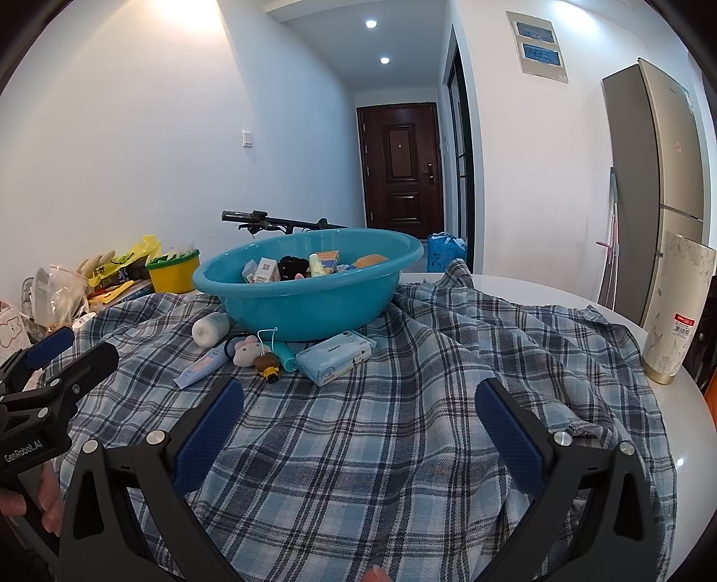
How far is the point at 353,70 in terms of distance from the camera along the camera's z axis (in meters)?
2.542

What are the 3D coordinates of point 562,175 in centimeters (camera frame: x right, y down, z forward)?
(118.0, -70.9, 113.8)

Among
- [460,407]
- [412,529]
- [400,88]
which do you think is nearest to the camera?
[412,529]

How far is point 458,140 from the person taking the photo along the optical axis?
2468 millimetres

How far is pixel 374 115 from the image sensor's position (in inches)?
136.64

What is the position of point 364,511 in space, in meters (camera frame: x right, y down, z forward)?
(0.005, 0.136, 0.138)

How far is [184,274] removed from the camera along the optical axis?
564 millimetres

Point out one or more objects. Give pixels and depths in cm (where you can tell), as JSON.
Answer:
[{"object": "teal tube", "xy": [284, 354], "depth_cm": 29.1}, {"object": "tall patterned cylinder", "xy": [672, 309]}, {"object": "plaid cloth", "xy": [403, 425], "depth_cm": 20.8}, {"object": "yellow tub", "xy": [172, 270], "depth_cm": 54.3}, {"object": "teal basin", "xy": [313, 295], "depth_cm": 28.1}, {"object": "blue tissue pack", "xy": [334, 354], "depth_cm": 27.6}]

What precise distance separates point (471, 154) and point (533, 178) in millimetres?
1047

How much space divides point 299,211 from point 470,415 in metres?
1.999

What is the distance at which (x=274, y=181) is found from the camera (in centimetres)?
159.6

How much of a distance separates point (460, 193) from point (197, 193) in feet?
8.690

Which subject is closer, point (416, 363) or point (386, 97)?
point (416, 363)

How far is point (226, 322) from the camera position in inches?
14.02

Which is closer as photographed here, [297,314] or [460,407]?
[460,407]

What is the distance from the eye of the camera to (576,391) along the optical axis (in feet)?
0.557

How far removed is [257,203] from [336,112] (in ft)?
6.608

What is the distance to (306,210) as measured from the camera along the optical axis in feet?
6.867
